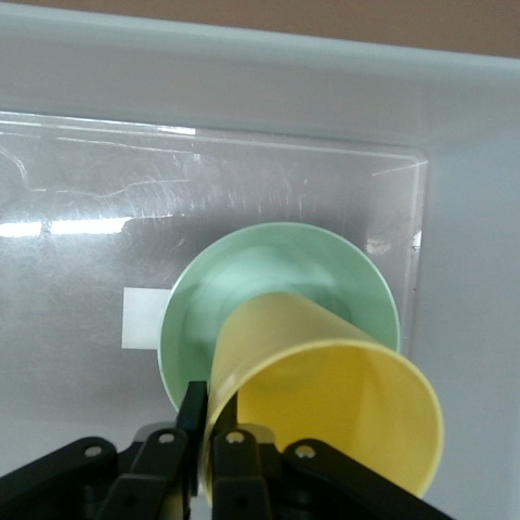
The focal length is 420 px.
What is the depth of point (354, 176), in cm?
25.0
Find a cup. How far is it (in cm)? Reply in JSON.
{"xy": [307, 376], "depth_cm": 21.1}
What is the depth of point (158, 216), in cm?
24.1
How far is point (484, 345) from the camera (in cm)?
20.1
